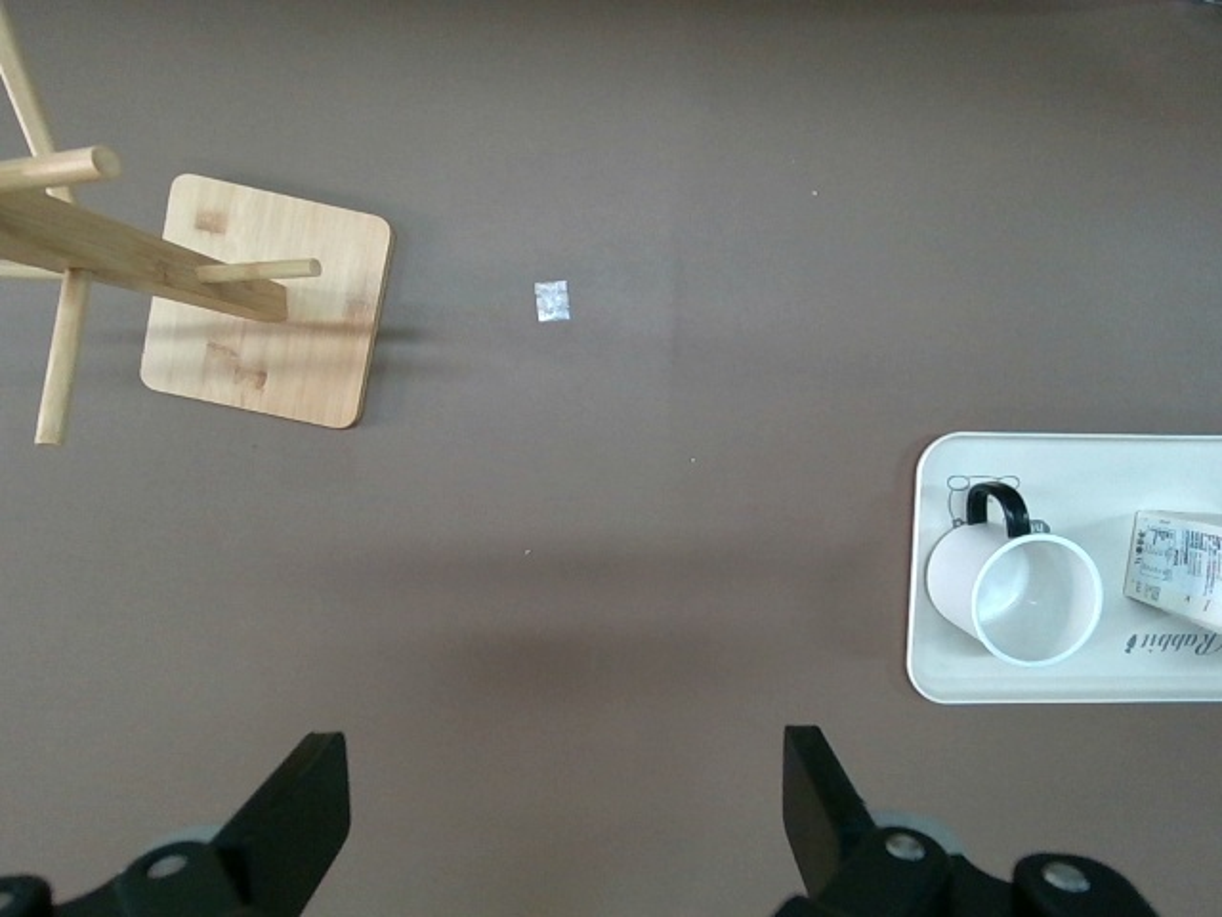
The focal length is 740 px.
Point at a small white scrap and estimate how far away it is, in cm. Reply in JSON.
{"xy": [552, 298], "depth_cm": 56.4}
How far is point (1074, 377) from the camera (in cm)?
58.8
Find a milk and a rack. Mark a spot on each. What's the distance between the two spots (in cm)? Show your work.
Milk: at (1177, 566), depth ≈ 56.6 cm
Rack: at (268, 327), depth ≈ 54.9 cm
Gap in the image plane ≈ 71.6 cm
Depth gap = 56.6 - 54.9 = 1.7 cm
Distance = sqrt(gap in the image plane^2 + depth gap^2) = sqrt(71.6^2 + 1.7^2) = 71.6 cm
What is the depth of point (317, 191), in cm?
54.9
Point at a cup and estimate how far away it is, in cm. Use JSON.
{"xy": [1033, 593], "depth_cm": 57.5}
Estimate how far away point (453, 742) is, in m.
0.59
